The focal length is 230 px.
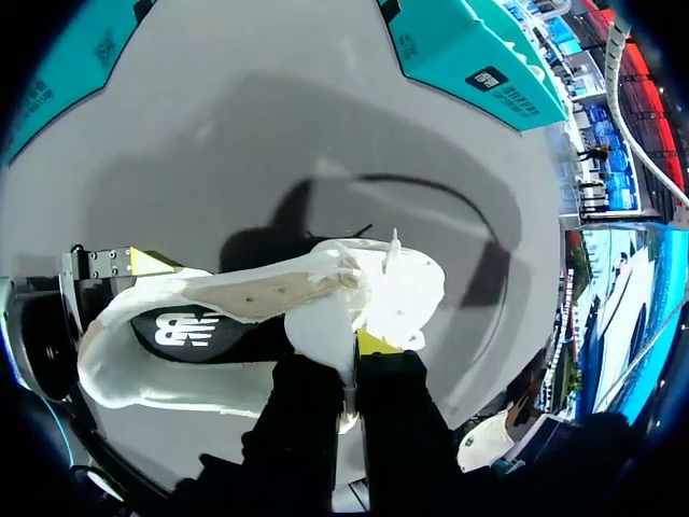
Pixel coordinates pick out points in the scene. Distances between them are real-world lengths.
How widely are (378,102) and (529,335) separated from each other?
0.590m

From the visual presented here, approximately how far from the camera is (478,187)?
0.292 meters

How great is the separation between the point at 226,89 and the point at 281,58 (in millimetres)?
72

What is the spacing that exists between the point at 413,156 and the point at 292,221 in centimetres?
15.8

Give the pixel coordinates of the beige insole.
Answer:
(258, 296)

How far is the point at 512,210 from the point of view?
338 millimetres

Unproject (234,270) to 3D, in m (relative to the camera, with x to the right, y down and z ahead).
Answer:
(-0.097, 0.019, 0.175)

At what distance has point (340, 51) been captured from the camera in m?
0.203

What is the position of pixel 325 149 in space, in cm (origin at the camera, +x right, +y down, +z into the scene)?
(-2.3, -9.4, 20.3)

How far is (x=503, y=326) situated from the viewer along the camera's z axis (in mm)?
336

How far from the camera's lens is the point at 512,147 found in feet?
1.152

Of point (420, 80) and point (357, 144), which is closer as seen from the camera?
point (357, 144)

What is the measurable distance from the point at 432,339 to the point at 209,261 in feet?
0.866

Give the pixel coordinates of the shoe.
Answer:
(107, 365)

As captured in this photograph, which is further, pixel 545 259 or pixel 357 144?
pixel 545 259

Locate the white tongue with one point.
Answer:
[323,317]

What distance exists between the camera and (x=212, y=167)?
6.46 inches

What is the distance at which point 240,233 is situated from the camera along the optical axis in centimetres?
17.7

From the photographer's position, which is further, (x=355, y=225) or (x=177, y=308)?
(x=355, y=225)

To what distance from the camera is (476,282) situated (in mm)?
291
